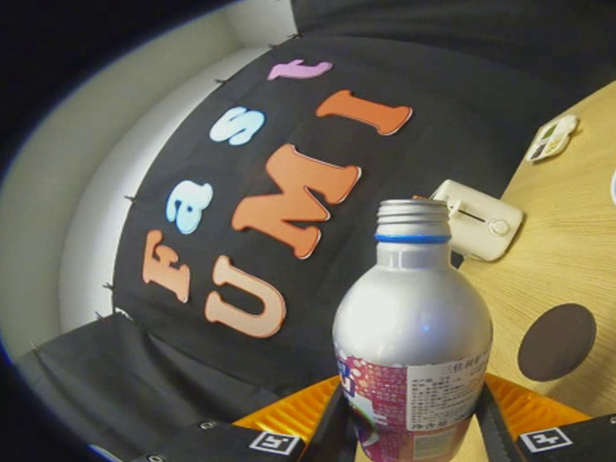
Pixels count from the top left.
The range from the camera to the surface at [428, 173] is 76 cm.
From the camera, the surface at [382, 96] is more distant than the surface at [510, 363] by 54 cm.
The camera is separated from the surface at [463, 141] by 72 cm.
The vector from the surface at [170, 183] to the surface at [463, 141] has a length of 100 cm.
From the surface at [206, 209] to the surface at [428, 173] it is 71 cm.
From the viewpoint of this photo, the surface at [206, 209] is 96 cm away.
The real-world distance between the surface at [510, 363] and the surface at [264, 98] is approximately 102 cm.
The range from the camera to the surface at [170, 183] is 102 cm.
